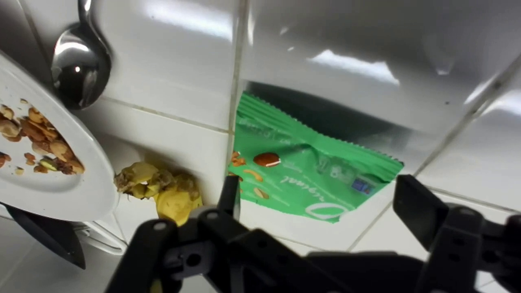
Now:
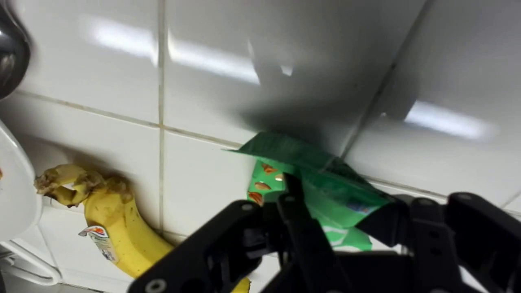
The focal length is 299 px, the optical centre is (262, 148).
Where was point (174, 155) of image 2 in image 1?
hidden
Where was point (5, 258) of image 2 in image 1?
[82, 230]
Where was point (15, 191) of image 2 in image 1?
[96, 183]
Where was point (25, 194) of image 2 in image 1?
[105, 187]
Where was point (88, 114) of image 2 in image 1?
[160, 118]
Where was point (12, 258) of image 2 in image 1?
[88, 231]
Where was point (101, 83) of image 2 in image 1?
[176, 92]
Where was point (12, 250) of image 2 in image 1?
[89, 225]
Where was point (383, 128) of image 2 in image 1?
[470, 147]
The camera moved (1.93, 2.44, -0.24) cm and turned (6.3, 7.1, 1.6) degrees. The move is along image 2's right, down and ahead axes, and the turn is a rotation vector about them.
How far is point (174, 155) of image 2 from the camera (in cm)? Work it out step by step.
Same point in image 1: hidden, so can't triangulate
Depth by eye ≈ 19.4 cm
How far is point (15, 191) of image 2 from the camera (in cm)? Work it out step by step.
Same point in image 1: (96, 183)
Lens distortion: small
With the camera's turn undone = (96, 183) rotated by (-6.3, -7.1, -1.6) degrees = (41, 227)
Disparity in y = 227 − 191 = 36 px
Pixels from centre = 227 − 148 = 79 px
Depth = (focal length × move down − pixels from centre × move ahead) ÷ disparity = (299 × 2.44 − 79 × (-0.24)) ÷ 36 = (729.56 − (-18.96)) ÷ 36 = 748.52 ÷ 36 = 20.8 cm
